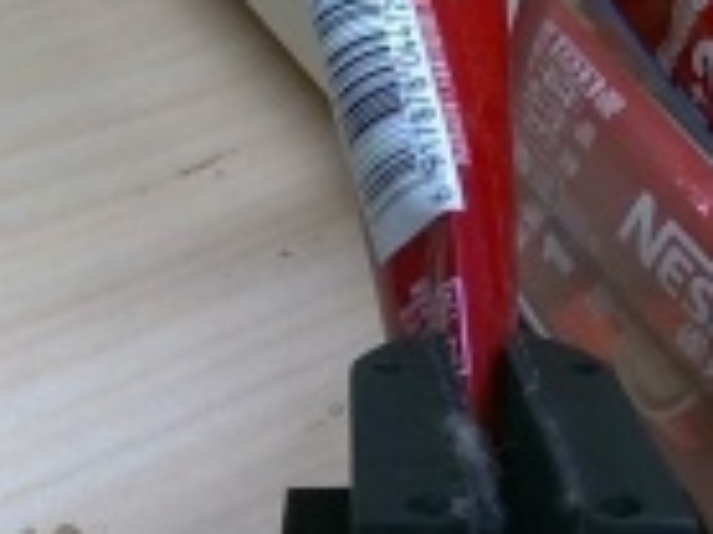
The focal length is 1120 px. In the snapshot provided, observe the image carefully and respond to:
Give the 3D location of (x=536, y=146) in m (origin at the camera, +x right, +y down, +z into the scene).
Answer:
(0.026, -0.017, 0.160)

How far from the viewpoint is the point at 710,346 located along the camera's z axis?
0.141 meters

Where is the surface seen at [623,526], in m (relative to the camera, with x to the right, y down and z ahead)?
(0.018, 0.018, 0.074)

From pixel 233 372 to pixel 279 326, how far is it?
1.3cm

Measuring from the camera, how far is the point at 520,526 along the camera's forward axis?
0.087 m

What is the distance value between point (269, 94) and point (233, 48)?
1.5 centimetres

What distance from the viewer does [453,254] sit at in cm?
10.4

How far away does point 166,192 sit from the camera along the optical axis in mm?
213

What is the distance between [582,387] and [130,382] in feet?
0.363

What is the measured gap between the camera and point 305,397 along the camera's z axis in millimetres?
190

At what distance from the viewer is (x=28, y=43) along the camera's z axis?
0.760 ft

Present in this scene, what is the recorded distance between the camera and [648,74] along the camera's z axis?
15.0 cm

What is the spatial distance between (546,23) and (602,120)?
0.058 feet

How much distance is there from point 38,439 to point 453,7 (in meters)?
0.106

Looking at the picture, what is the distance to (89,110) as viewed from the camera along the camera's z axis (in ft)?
0.731

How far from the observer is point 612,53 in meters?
0.152

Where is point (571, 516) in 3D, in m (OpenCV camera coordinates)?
(0.015, 0.017, 0.075)

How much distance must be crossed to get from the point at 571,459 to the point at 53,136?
161mm
